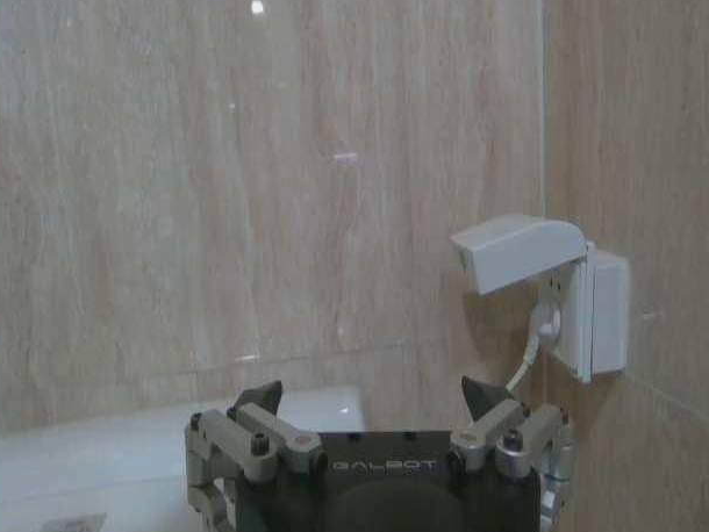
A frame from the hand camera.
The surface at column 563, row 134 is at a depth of 0.405 m.
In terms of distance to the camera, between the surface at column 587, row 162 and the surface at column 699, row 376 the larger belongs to the surface at column 587, row 162.
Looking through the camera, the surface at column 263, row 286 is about 0.441 m away.
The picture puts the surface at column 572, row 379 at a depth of 0.427 m.
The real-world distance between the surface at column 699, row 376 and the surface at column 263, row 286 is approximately 0.405 m.
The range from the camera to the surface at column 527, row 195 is 0.441 m.
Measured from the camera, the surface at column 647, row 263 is 0.312 m away.
